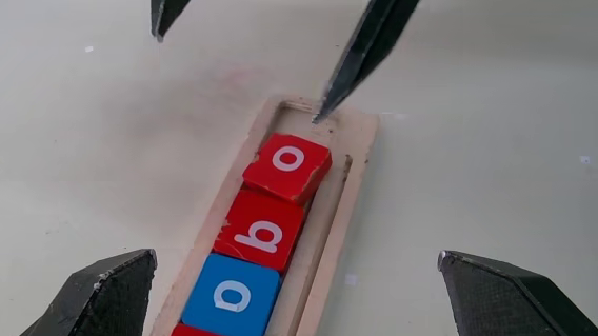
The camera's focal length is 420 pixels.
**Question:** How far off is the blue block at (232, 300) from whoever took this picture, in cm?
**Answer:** 15.9 cm

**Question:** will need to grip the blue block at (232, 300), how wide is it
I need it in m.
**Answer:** 0.031 m

